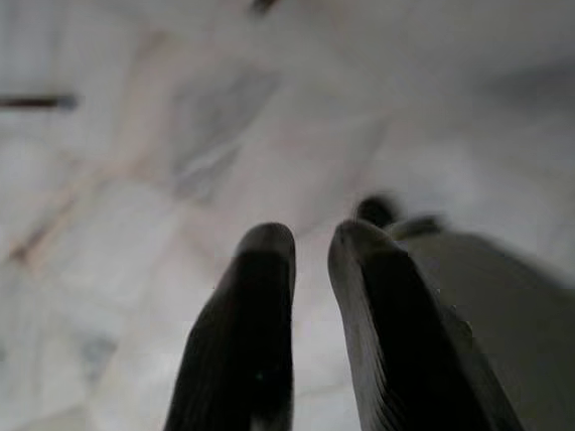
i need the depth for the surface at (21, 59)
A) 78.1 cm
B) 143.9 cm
A
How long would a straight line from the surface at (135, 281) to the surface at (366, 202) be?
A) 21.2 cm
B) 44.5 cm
B
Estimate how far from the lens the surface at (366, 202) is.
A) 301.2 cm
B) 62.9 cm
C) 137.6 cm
B
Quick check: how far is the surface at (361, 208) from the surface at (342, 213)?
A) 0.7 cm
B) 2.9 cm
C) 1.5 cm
B
